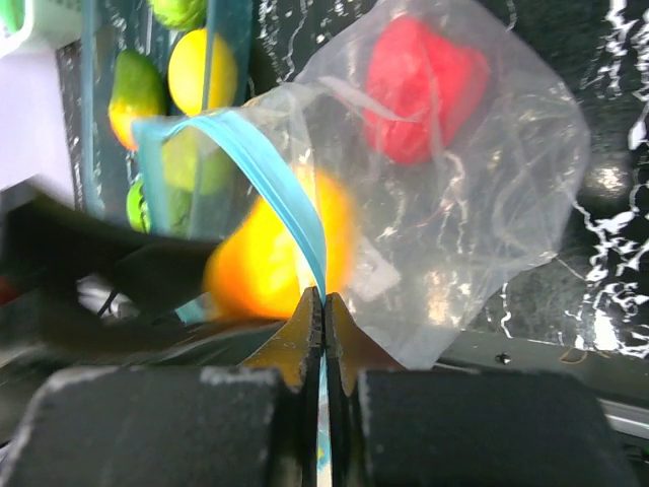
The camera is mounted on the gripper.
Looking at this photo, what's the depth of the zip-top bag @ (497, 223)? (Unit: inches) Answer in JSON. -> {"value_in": 11.3}
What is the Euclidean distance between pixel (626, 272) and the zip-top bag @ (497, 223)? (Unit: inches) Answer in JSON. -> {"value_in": 3.3}
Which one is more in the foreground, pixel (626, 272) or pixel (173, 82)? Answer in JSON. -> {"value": "pixel (626, 272)"}
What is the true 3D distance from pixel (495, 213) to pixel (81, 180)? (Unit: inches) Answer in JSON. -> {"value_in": 28.7}
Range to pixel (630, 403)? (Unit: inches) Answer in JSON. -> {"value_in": 10.3}
